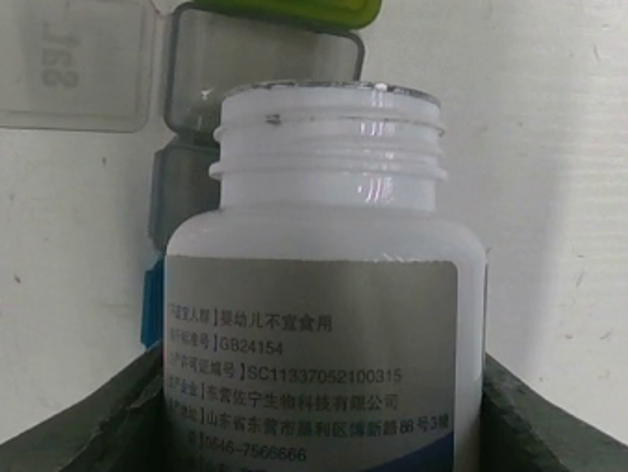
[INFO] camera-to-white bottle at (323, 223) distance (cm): 9.7
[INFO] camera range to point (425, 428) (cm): 9.7
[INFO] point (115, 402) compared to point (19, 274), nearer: point (115, 402)
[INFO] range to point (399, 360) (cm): 9.6
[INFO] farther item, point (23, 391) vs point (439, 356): point (23, 391)
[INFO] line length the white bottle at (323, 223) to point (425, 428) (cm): 3.1
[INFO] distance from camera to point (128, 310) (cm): 19.8
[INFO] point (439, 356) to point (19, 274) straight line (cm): 13.7
